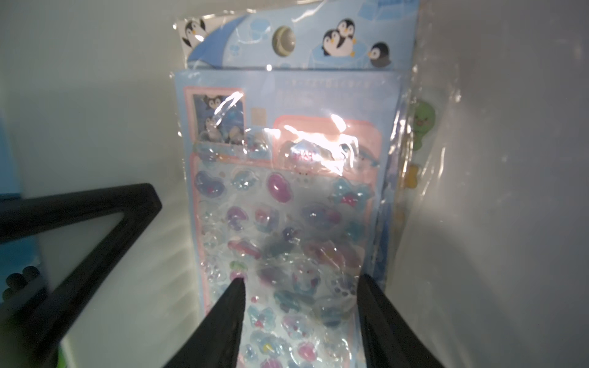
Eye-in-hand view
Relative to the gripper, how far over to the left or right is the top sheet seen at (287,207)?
left: 0.8 cm
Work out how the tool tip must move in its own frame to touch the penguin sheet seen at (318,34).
right: 0.3 cm, up: 9.7 cm, forward: 2.5 cm
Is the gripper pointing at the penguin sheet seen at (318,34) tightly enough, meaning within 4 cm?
no
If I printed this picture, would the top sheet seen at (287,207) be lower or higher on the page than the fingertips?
higher
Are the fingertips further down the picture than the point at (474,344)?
no
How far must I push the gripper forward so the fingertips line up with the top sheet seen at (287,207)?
2.1 cm
